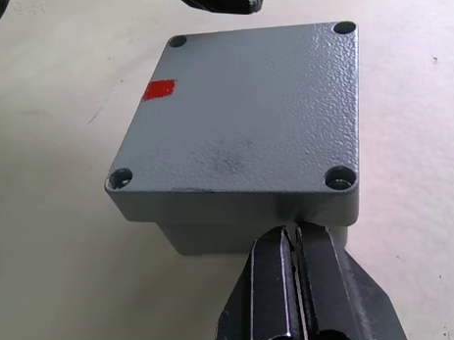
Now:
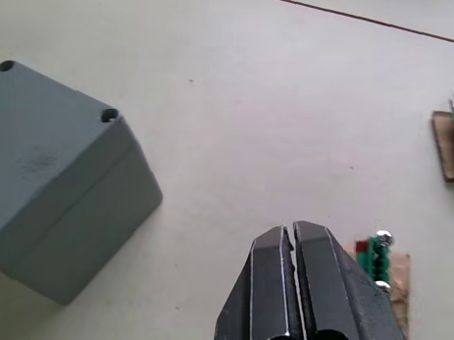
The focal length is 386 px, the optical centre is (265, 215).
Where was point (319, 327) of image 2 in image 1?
on the gripper
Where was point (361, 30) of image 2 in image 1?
out of view
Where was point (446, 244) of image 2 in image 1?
out of view
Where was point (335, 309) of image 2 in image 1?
on the gripper
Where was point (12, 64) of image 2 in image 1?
moved
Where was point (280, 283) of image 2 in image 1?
on the gripper
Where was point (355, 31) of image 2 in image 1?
out of view
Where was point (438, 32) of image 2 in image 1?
out of view
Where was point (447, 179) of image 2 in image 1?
out of view
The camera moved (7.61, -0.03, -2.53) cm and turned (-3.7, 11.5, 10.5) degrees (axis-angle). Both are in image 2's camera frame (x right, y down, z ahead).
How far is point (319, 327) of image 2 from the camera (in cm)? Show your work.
Match in image 1: it moves with the camera, so can't triangulate
Depth ≈ 6.4 cm
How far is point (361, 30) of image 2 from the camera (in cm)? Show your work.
Match in image 1: out of view, so can't triangulate
Depth ≈ 22.4 cm
